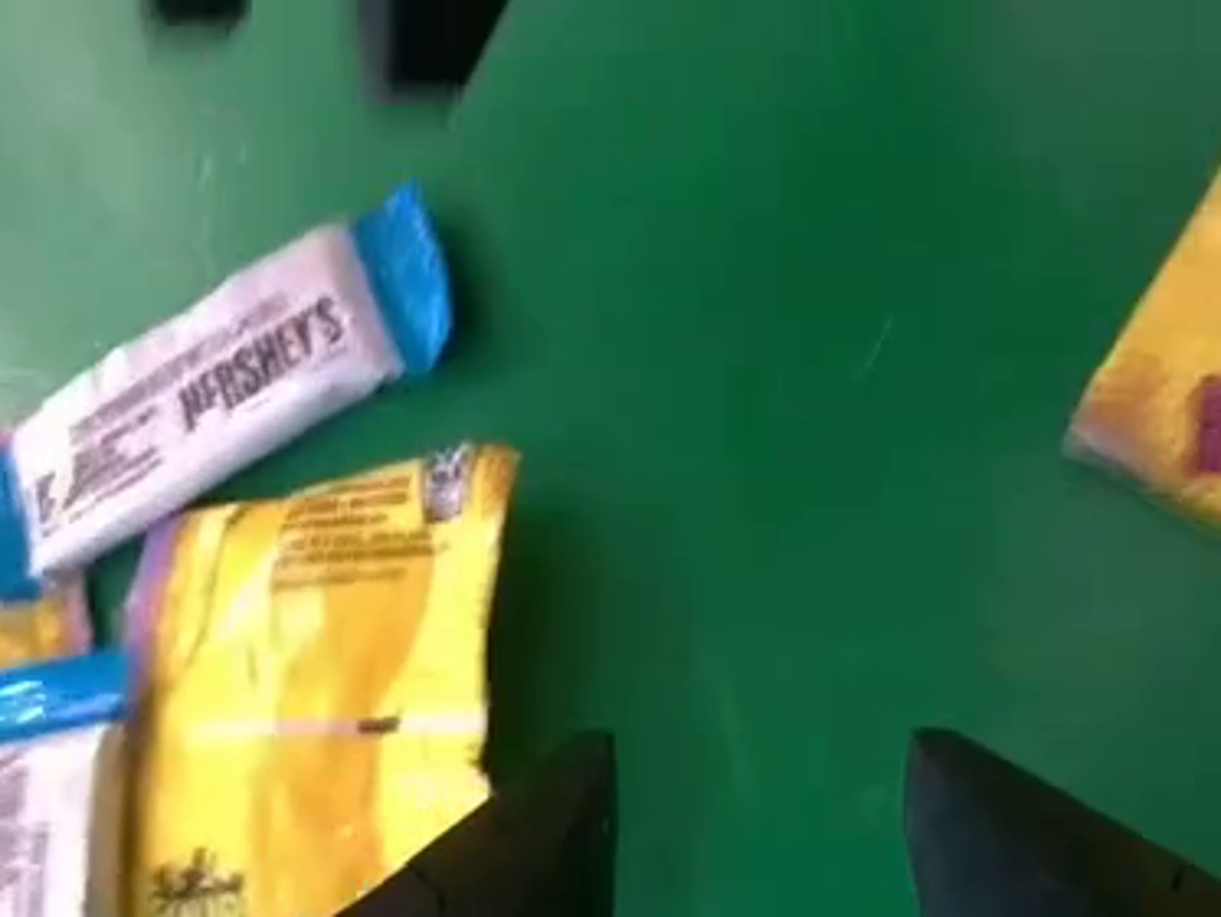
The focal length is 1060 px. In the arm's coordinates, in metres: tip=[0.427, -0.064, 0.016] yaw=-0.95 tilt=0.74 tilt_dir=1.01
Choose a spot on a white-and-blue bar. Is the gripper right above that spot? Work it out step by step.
White-and-blue bar: pixel (198, 381)
Going straight down, the gripper lands at: (813, 806)
Offset right in the picture ≈ -0.092 m
Offset up in the picture ≈ 0.068 m
Picture right, in the arm's axes = (cos(yaw), sin(yaw)) = (cos(-0.95), sin(-0.95)) = (0.582, -0.813)
Picture up, in the arm's axes = (-sin(yaw), cos(yaw)) = (0.813, 0.582)
Move = offset right × picture right + offset up × picture up = -0.092 × (0.582, -0.813) + 0.068 × (0.813, 0.582) = (0.002, 0.114) m
New position = tip + move = (0.427, -0.064) + (0.002, 0.114) = (0.429, 0.050) m
Length of the move = √(0.002² + 0.114²) = 0.114 m
Lined up (within 0.02 m)? 0.114 ≥ 0.02, so no
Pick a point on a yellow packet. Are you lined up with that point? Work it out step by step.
Yellow packet: pixel (319, 702)
Going straight down, the gripper lands at: (813, 806)
Offset right in the picture ≈ -0.063 m
Offset up in the picture ≈ 0.015 m
Picture right, in the arm's axes = (cos(yaw), sin(yaw)) = (cos(-0.95), sin(-0.95)) = (0.582, -0.813)
Picture up, in the arm's axes = (-sin(yaw), cos(yaw)) = (0.813, 0.582)
Move = offset right × picture right + offset up × picture up = -0.063 × (0.582, -0.813) + 0.015 × (0.813, 0.582) = (-0.024, 0.060) m
New position = tip + move = (0.427, -0.064) + (-0.024, 0.060) = (0.403, -0.004) m
Length of the move = √((-0.024)² + 0.060²) = 0.065 m
Lined up (within 0.02 m)? 0.065 ≥ 0.02, so no
